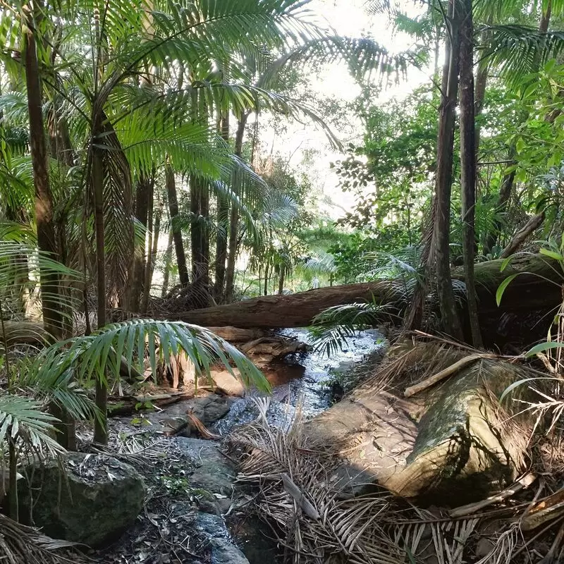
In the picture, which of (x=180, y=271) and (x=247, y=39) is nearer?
(x=247, y=39)

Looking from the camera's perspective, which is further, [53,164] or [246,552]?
[53,164]

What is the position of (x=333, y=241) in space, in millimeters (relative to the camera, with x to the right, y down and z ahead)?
(1059, -829, 8711)

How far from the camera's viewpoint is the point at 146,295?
5488mm

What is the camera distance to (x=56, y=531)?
1746mm

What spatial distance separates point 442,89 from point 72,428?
323 centimetres

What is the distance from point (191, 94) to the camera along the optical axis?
230 centimetres

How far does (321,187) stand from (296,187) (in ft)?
8.68

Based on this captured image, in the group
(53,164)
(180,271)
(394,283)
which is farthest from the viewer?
(180,271)

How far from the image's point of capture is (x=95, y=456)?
80.7 inches

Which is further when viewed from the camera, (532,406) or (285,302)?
(285,302)

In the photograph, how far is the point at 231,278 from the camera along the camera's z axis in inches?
267

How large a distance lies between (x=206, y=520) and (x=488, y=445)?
1455mm

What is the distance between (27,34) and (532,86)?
7.26 feet

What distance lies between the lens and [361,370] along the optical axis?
160 inches

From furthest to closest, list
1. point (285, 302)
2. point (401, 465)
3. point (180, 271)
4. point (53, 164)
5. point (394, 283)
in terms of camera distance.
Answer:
point (180, 271) > point (285, 302) > point (394, 283) > point (53, 164) > point (401, 465)

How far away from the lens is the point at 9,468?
1.63m

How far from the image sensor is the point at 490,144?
500cm

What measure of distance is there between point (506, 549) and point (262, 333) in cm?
390

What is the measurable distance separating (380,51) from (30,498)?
3472 mm

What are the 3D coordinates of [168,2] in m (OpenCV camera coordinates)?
(-0.58, -1.44, 2.20)

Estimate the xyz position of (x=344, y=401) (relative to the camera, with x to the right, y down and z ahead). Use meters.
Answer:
(0.47, 0.89, 3.19)

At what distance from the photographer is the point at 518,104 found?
215 centimetres
